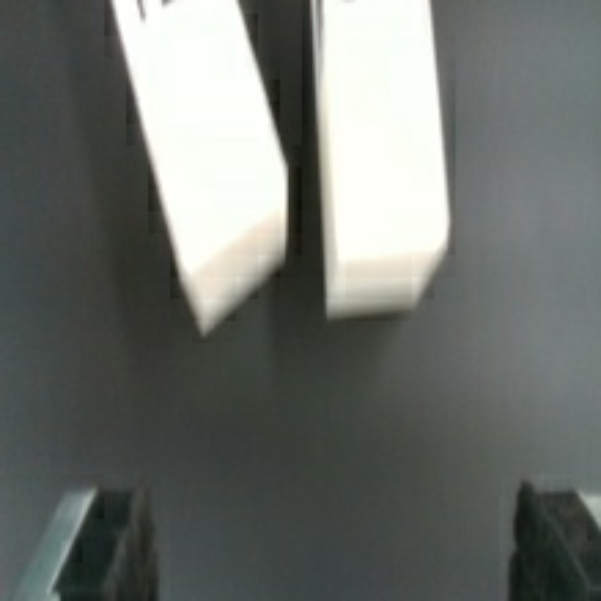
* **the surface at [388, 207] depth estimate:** 0.11 metres
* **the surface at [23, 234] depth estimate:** 0.14 metres
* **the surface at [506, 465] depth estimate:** 0.14 metres
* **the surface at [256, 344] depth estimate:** 0.14 metres
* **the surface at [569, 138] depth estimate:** 0.15 metres
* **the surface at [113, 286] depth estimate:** 0.14 metres
